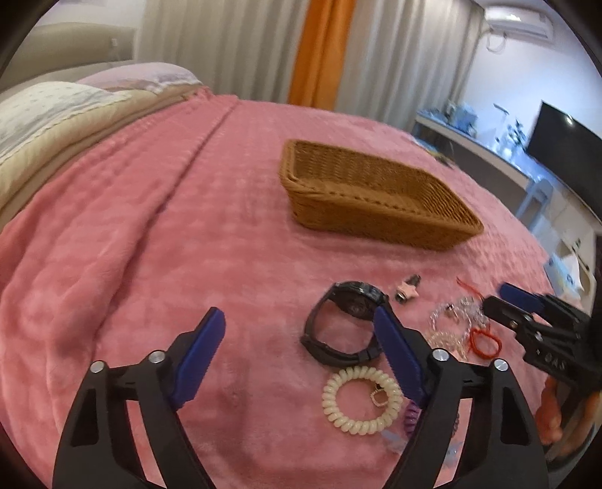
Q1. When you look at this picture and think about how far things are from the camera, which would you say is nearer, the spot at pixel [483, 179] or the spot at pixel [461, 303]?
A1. spot at pixel [461, 303]

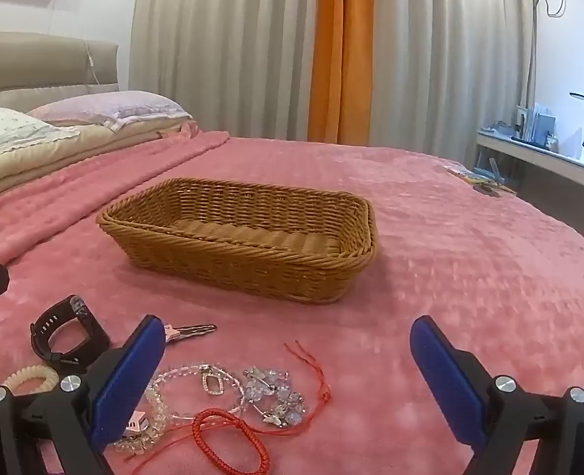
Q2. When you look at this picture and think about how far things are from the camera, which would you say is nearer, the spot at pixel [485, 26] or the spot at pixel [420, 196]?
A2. spot at pixel [420, 196]

